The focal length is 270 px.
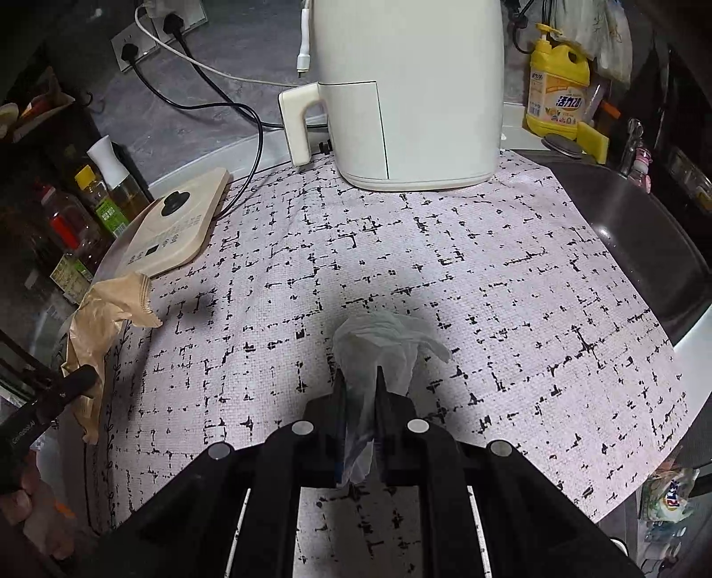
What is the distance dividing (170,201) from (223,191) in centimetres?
9.1

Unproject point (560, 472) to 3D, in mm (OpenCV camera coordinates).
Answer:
(136, 111, 116)

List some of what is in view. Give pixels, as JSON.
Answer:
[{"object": "yellow detergent bottle", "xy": [556, 85]}, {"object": "dark sink", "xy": [636, 240]}, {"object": "thin translucent plastic bag", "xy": [383, 343]}]

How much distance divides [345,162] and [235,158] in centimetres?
25.9

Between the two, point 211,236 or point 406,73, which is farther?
point 211,236

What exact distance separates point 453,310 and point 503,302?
44mm

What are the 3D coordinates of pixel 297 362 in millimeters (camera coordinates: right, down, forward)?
(-43, 43, 198)

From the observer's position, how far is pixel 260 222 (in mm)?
309

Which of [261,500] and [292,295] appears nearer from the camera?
[261,500]

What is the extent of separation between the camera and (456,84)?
17.3cm

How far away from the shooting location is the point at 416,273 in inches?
8.90

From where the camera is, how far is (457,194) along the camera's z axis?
0.918ft

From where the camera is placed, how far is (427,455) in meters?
0.062

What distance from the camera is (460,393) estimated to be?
0.165 meters

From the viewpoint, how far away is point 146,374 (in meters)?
0.211

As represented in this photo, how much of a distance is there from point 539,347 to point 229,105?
0.461 metres

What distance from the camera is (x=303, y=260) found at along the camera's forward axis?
255 millimetres

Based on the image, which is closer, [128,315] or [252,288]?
[128,315]
